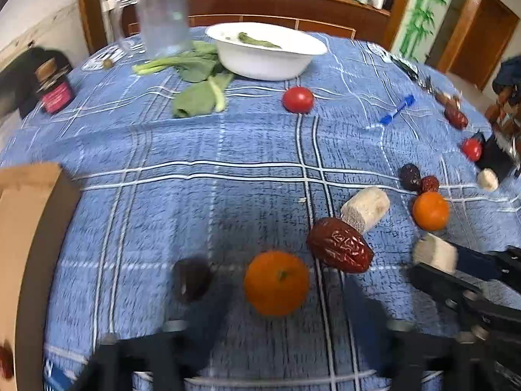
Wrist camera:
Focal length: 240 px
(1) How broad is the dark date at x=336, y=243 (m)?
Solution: 0.028 m
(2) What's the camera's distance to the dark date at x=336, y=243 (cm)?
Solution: 13.7 cm
